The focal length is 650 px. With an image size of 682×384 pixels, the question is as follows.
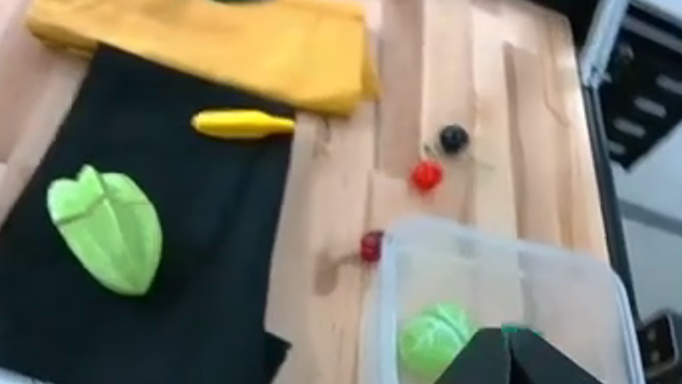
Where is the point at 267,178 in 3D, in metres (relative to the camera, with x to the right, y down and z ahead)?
(-0.048, -0.009, 0.460)

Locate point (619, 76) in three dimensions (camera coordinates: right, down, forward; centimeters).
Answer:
(34.7, -14.6, 77.3)

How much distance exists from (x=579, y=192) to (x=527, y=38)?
7.72 inches

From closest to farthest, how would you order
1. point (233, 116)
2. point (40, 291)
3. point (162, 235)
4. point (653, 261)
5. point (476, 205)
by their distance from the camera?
point (40, 291) → point (162, 235) → point (233, 116) → point (476, 205) → point (653, 261)

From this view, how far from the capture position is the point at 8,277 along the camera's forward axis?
1.240ft

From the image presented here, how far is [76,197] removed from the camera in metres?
0.38

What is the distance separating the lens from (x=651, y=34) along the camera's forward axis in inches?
29.17

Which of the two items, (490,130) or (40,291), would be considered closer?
(40,291)

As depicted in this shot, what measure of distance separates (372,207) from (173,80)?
164 mm

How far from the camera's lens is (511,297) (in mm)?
422

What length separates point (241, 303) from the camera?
39.5cm

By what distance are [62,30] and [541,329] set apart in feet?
1.25

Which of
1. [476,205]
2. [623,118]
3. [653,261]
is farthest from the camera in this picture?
[653,261]

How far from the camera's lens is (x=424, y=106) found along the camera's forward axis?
0.57m

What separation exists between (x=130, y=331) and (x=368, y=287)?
154mm

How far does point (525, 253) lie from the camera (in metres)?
0.40

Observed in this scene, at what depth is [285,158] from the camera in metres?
0.47

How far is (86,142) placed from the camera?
1.447 ft

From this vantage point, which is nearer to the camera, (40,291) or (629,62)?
(40,291)

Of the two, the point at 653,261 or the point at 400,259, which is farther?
the point at 653,261

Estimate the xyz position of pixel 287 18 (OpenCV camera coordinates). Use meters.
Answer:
(-0.041, -0.141, 0.561)

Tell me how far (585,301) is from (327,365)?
17.8 centimetres

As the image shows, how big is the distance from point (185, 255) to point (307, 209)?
0.315 ft
